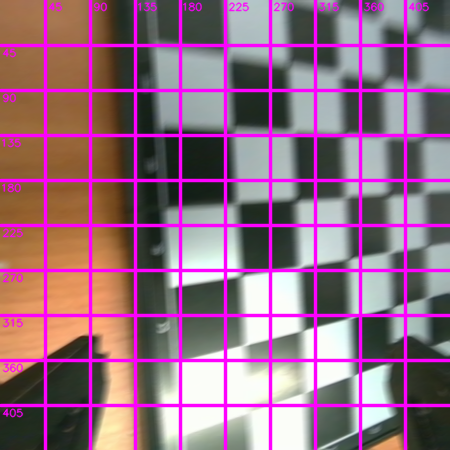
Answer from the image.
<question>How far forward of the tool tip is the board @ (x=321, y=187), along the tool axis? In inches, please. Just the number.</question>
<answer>4.0</answer>
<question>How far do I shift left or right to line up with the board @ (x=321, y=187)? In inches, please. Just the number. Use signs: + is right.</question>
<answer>1.4</answer>
